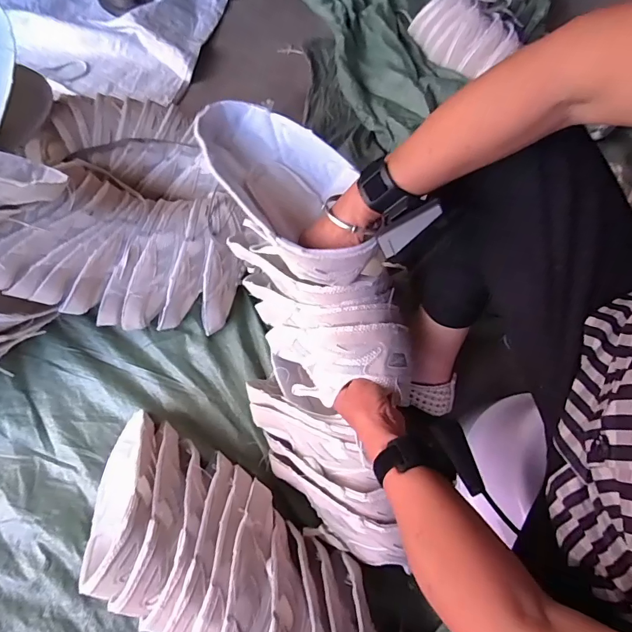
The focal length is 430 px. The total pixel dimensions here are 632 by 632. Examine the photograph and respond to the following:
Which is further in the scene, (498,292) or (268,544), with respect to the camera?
(268,544)

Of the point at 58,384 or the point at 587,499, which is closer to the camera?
the point at 587,499

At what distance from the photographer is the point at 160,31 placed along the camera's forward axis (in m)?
1.00

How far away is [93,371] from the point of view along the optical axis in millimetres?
699

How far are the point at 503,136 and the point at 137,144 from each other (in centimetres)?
58.3

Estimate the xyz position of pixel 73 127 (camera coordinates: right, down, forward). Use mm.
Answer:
(-381, -297, 671)

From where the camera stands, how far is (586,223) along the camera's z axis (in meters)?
0.42

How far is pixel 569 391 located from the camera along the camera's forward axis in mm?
365

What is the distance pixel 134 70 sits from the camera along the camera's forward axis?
3.254 ft

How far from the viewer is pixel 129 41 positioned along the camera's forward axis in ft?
3.36

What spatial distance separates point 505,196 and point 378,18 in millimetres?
877

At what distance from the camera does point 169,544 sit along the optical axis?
0.51m

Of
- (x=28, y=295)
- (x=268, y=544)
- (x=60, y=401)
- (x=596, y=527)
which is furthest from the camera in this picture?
(x=60, y=401)

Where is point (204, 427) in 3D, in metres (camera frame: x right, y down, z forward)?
(-0.178, 0.178, 0.682)

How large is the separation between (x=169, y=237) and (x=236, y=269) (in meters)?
0.12

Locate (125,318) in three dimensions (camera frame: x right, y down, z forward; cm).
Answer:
(-30.3, 0.4, 67.7)

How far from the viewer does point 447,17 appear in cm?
94.9

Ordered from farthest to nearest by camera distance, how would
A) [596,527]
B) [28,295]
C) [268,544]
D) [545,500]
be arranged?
[28,295] → [268,544] → [545,500] → [596,527]

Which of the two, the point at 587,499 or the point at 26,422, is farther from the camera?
the point at 26,422

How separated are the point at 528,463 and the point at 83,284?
0.65 m

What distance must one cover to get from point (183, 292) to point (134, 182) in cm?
21.7

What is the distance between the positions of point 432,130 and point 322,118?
0.69 metres

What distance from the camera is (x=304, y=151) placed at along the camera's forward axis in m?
0.50
